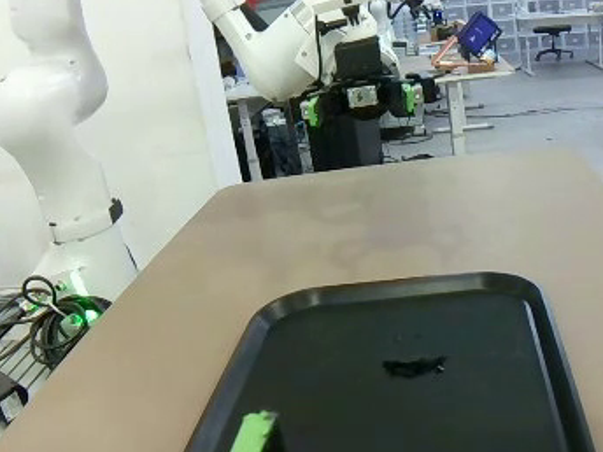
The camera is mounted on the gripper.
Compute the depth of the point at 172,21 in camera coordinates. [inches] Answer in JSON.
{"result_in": 74.1}

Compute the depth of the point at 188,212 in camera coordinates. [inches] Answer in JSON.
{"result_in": 83.6}

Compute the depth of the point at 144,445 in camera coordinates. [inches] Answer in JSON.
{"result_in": 17.3}

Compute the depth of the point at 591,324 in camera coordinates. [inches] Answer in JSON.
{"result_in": 17.7}

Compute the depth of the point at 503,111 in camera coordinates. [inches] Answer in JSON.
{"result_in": 202.0}

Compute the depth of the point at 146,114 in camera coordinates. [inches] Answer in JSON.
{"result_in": 79.2}

